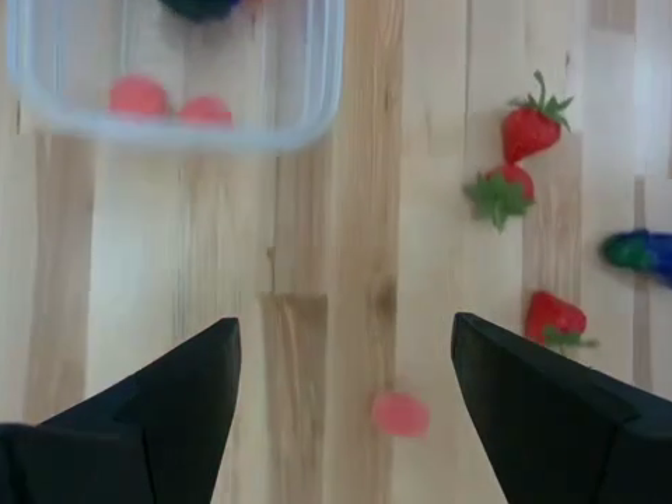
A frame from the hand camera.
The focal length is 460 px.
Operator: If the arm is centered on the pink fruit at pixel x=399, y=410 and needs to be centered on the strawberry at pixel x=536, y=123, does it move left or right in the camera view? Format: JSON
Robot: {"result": "right"}
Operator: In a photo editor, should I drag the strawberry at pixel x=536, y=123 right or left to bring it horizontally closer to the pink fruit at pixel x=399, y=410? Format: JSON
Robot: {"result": "left"}
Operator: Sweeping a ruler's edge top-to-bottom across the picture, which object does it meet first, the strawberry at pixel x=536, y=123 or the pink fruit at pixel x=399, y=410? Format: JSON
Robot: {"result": "the strawberry"}
